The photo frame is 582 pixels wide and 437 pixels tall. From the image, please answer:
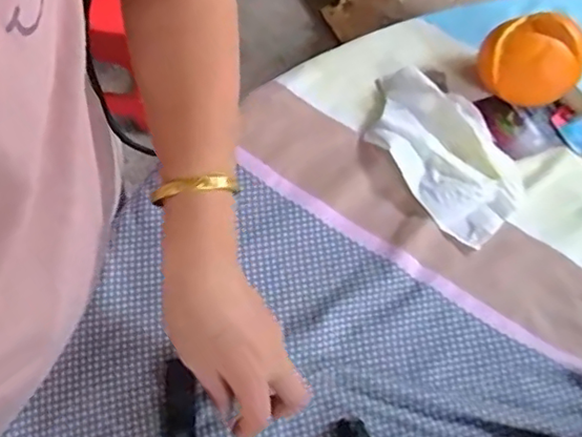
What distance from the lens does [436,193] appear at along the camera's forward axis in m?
0.524

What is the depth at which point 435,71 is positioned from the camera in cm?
57.5

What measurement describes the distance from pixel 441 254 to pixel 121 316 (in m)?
0.260

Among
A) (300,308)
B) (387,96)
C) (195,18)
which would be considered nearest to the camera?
(195,18)

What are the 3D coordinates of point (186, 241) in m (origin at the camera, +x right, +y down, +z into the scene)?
(-0.066, 0.014, 0.366)

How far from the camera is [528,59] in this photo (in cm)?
52.0

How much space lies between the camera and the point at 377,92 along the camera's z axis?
55.4 cm

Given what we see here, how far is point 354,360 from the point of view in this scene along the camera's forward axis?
0.479 m

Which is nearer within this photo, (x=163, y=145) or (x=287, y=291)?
(x=163, y=145)

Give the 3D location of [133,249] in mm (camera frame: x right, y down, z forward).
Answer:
(-126, 25, 464)

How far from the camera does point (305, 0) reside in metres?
1.600

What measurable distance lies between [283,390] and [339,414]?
0.251ft

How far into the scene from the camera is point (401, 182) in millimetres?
523

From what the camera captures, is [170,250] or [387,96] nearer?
[170,250]

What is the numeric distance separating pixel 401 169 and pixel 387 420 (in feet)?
0.640

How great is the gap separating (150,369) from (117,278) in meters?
0.073

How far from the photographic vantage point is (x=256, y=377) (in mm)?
380

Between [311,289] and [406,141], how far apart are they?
14.7cm

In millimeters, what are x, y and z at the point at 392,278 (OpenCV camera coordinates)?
(73, 46, 505)

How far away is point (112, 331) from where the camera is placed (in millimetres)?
444

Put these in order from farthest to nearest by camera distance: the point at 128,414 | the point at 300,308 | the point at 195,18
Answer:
the point at 300,308
the point at 128,414
the point at 195,18

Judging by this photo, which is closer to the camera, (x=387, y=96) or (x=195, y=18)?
(x=195, y=18)

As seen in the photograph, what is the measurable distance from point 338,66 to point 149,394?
0.330 meters
